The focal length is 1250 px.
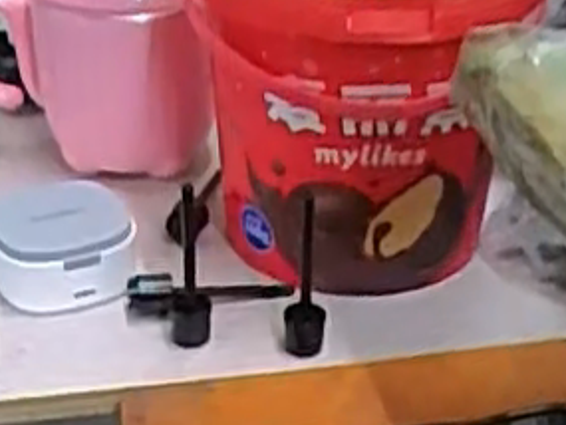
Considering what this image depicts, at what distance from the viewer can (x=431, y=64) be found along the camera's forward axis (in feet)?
1.40

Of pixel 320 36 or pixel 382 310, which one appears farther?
pixel 382 310

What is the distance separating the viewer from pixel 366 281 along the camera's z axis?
0.48 meters

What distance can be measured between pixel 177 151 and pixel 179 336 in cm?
15.0

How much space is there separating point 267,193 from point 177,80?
0.09 m

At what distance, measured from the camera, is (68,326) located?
47.5 centimetres

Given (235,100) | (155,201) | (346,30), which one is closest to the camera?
(346,30)

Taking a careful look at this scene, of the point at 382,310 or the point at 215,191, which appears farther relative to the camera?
the point at 215,191

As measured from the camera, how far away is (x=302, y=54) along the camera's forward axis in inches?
16.84

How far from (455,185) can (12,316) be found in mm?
173

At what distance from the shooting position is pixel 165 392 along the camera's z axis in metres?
0.43

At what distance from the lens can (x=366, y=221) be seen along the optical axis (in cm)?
46.5

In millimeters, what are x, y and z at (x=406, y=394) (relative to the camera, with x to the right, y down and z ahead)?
(44, 65, 443)

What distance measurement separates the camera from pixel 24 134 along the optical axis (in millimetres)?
590

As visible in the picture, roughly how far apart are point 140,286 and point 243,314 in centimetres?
4.0

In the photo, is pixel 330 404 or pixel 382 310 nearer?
pixel 330 404

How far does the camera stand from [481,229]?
0.51 meters

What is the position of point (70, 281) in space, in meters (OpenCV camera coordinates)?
(-0.079, 0.025, 0.468)

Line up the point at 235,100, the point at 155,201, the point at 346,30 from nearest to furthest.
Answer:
the point at 346,30, the point at 235,100, the point at 155,201

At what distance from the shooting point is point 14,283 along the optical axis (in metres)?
0.47

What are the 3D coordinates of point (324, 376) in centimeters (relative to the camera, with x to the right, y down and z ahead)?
(1.5, 5.8, 44.0)

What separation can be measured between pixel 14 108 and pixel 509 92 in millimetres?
308

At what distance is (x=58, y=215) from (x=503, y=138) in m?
0.20
